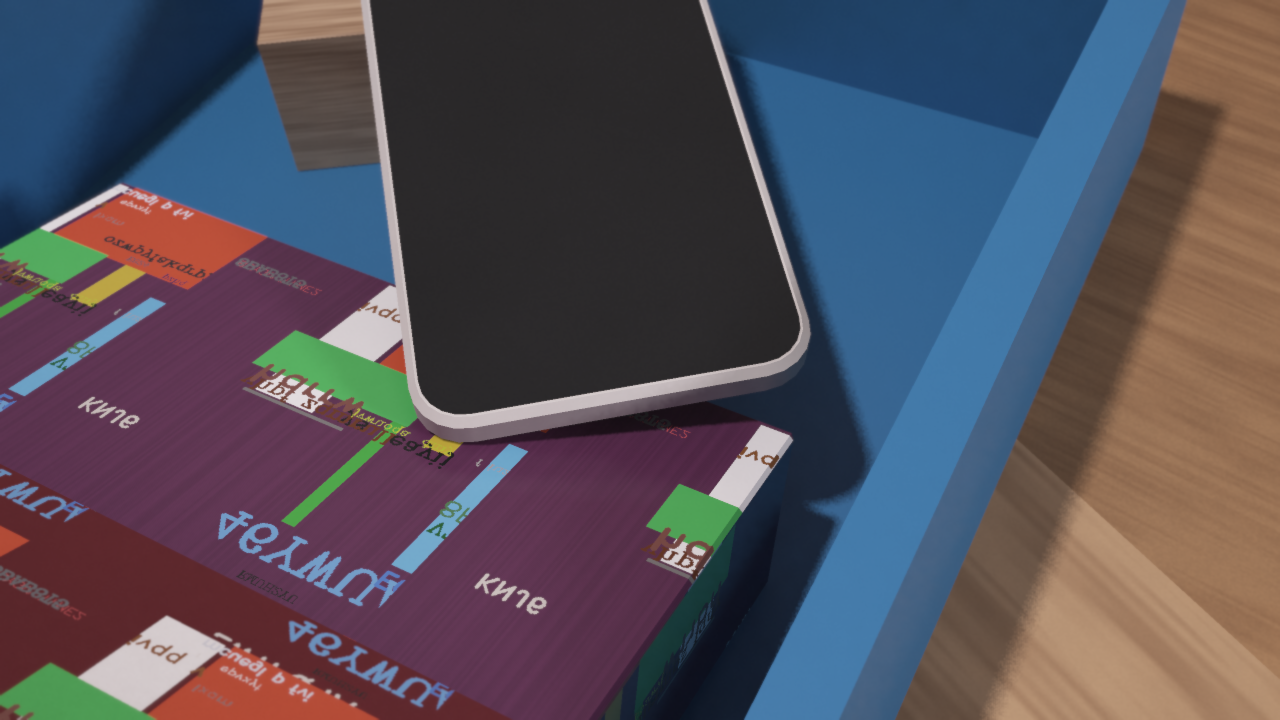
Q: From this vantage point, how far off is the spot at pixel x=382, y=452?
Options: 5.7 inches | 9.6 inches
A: 9.6 inches
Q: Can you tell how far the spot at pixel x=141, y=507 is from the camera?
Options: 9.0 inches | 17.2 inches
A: 9.0 inches
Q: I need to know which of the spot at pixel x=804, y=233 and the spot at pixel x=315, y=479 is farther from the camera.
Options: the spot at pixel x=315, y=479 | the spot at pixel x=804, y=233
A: the spot at pixel x=804, y=233
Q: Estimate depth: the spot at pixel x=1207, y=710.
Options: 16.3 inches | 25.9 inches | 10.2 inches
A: 10.2 inches
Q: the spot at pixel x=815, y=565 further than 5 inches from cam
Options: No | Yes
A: Yes
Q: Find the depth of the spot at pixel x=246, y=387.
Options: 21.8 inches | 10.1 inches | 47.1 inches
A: 10.1 inches
